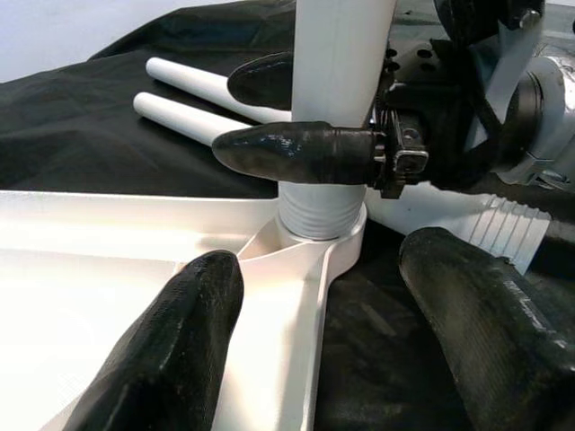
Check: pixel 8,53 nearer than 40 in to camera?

yes

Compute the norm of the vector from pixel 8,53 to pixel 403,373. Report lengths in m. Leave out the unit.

0.496

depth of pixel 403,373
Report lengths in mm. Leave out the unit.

175

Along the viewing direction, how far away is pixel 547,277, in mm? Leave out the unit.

191

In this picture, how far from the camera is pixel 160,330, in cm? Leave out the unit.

6.3

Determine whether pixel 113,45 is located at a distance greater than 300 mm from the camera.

yes

